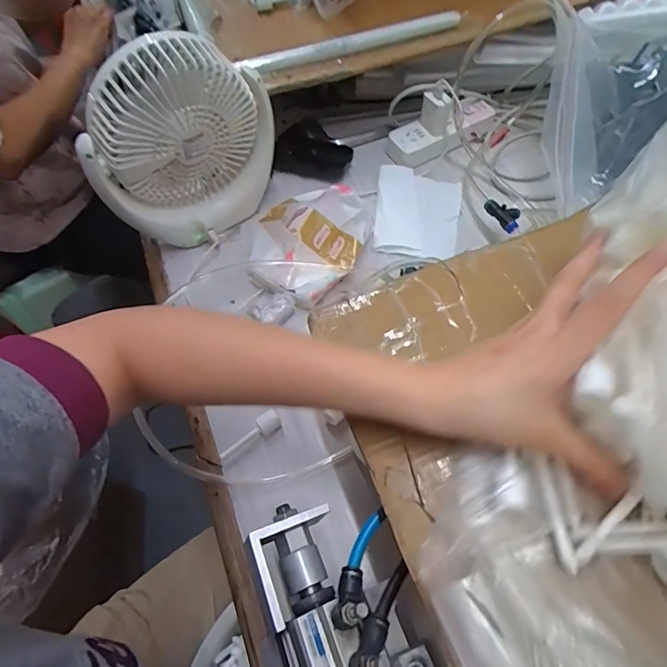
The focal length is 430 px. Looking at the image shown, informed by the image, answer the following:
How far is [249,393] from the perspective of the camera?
272 millimetres

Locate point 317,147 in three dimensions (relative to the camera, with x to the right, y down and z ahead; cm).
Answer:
(-2.3, -26.6, 60.8)

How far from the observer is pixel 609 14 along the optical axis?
562 mm

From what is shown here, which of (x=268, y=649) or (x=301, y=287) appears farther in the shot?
(x=301, y=287)

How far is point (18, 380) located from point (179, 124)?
30.7cm

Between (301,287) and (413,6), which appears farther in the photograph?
(413,6)

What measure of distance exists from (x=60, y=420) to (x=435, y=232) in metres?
0.456

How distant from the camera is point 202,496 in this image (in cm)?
88.9

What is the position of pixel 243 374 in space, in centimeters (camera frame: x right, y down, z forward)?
(-5.6, 2.5, 26.3)

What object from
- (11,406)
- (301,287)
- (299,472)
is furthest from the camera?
(301,287)

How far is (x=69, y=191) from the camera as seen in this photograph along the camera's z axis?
0.785 m

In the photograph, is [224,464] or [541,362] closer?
[541,362]

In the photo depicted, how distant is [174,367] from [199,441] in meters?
0.177

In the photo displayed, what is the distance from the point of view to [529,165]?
0.578m

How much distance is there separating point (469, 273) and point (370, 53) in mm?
361

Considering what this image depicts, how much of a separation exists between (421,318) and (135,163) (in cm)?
32.4

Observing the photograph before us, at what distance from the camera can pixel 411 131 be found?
0.586 m

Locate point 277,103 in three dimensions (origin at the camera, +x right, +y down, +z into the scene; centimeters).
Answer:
(-8.2, -33.5, 61.9)

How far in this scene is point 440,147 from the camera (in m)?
0.593

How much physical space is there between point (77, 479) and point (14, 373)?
1.876ft

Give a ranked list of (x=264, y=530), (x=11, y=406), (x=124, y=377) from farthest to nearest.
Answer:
(x=264, y=530), (x=124, y=377), (x=11, y=406)

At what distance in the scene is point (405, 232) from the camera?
0.542 m

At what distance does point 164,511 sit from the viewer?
0.880 m
